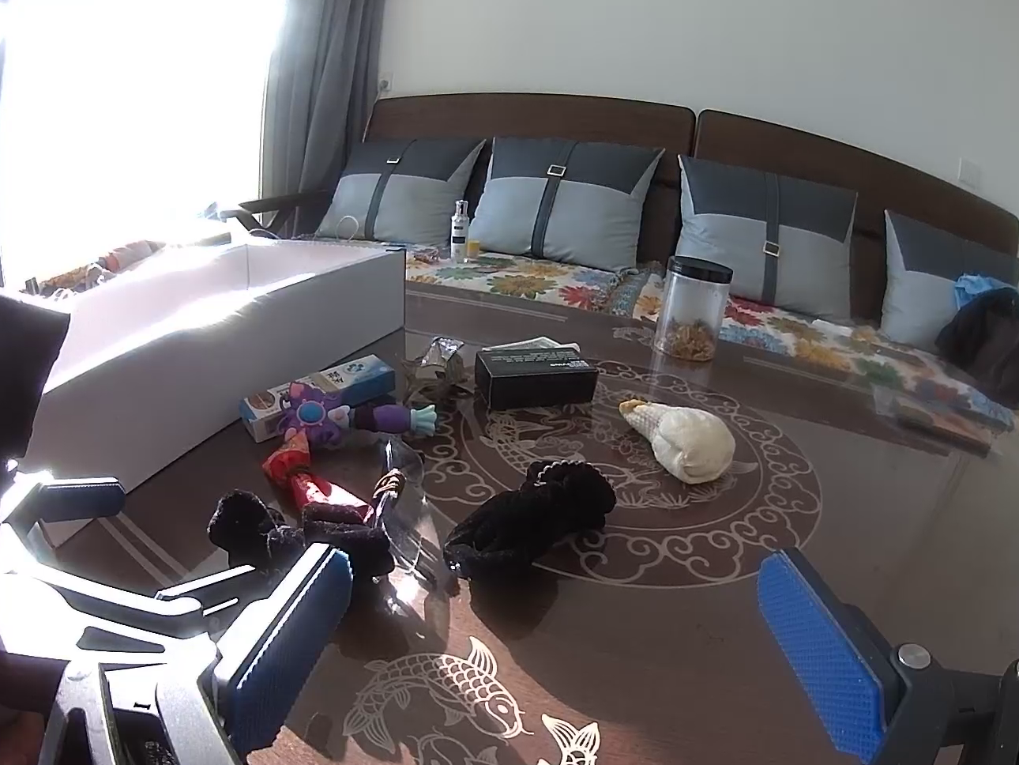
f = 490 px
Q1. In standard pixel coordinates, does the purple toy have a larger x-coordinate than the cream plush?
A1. no

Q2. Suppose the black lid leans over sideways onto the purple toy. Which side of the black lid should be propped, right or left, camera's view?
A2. left

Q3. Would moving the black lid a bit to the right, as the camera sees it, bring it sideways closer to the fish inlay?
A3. no

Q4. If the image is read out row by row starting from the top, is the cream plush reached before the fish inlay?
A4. yes

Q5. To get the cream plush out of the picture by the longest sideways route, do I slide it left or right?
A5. left

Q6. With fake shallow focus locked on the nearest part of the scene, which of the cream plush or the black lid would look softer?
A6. the black lid

